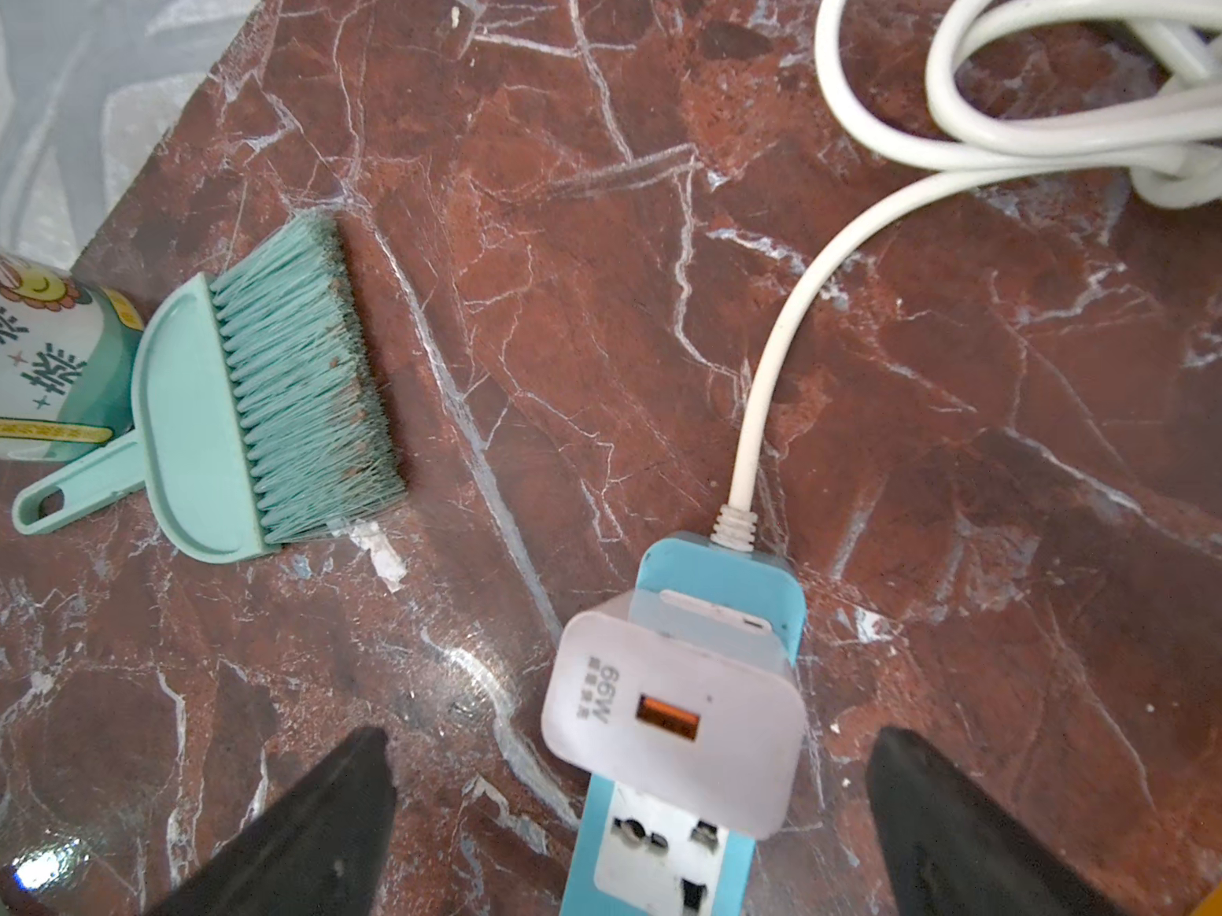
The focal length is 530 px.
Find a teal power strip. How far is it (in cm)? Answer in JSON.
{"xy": [750, 583], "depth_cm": 15.2}
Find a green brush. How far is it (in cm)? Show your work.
Pixel: (256, 448)
Opposite edges: (157, 311), (224, 561)
Apparent size = √((224 - 157)² + (561 - 311)²) = 259 px
Physical size ≈ 11.2 cm
Distance from the camera = focal length · physical size / apparent size = 530 · 11.2 / 259 = 22.9 cm
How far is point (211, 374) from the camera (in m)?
0.229
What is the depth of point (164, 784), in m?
0.225
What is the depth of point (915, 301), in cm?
17.8
